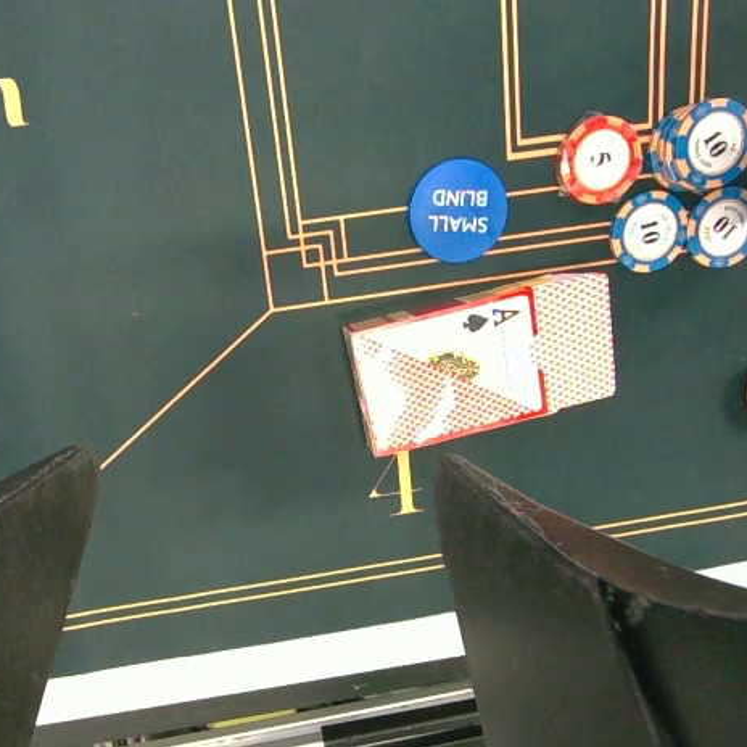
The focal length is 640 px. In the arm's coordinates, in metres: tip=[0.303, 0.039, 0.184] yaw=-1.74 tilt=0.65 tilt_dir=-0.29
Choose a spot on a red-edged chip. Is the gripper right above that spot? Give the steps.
Red-edged chip: pixel (599, 153)
Going straight down, the gripper lands at: (247, 344)
Offset right in the picture ≈ 0.168 m
Offset up in the picture ≈ 0.093 m
Picture right, in the arm's axes = (cos(yaw), sin(yaw)) = (cos(-1.74), sin(-1.74)) = (-0.168, -0.986)
Picture up, in the arm's axes = (-sin(yaw), cos(yaw)) = (0.986, -0.168)
Move = offset right × picture right + offset up × picture up = 0.168 × (-0.168, -0.986) + 0.093 × (0.986, -0.168) = (0.063, -0.181) m
New position = tip + move = (0.303, 0.039) + (0.063, -0.181) = (0.366, -0.142) m
Distance to move = √(0.063² + (-0.181)²) = 0.192 m
Lined up (within 0.02 m)? 0.192 ≥ 0.02, so no
